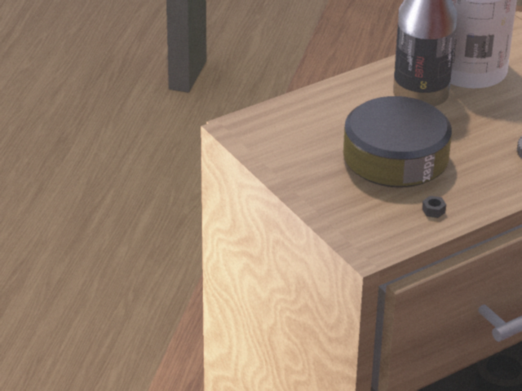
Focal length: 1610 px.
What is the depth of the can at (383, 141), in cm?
126.4
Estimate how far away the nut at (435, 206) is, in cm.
124.4
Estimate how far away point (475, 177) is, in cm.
127.9
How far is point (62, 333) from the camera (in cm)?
310.1
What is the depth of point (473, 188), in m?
1.268
